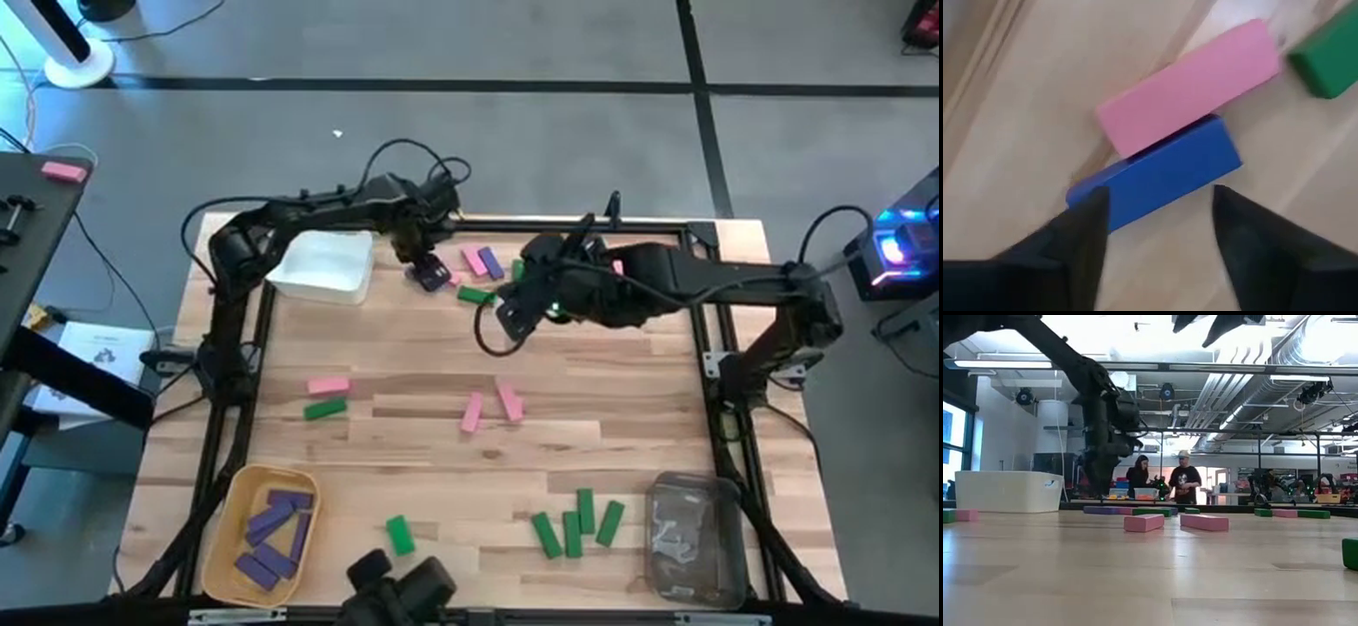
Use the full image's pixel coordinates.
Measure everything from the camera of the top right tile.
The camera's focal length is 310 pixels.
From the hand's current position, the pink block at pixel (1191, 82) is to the right.
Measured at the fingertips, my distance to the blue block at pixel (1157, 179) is 2.0cm.
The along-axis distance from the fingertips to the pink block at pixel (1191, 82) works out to 2.6cm.
